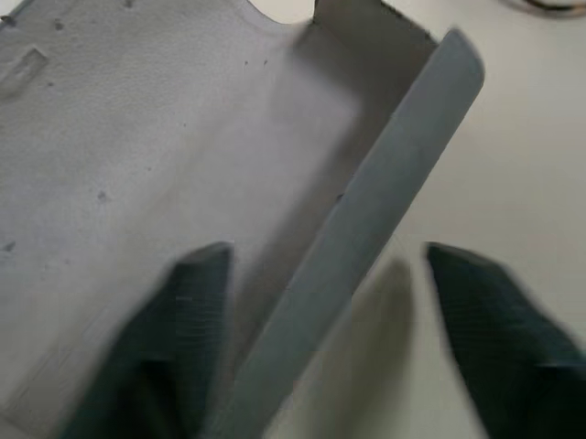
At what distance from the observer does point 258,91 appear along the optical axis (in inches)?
4.73

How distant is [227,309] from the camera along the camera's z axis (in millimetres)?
96

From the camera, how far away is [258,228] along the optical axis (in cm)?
10.8

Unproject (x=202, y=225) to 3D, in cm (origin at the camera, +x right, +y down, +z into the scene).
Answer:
(-2.7, 0.1, 10.8)

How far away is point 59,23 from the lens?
0.096 m

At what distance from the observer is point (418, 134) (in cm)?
9.1

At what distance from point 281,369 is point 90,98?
0.094 meters

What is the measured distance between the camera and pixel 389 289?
0.105m

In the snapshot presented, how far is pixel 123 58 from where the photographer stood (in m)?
0.109

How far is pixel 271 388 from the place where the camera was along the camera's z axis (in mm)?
77

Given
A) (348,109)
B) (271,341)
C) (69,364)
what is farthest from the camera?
(348,109)

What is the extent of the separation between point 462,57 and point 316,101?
0.045 meters

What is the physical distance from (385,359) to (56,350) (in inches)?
3.56

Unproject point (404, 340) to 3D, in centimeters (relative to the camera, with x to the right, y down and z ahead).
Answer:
(3.1, 3.3, 10.1)

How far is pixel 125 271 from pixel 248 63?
78mm

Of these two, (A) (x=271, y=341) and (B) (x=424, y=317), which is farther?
(B) (x=424, y=317)

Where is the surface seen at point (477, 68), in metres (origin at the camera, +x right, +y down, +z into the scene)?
(0.050, -0.042, 0.098)

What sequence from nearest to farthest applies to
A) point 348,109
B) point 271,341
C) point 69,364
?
point 271,341 < point 69,364 < point 348,109

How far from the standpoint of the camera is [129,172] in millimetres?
113

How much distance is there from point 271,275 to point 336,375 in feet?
0.109

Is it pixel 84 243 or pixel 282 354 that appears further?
pixel 84 243

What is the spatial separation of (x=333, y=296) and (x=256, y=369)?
0.023m

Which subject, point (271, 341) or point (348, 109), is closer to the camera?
point (271, 341)
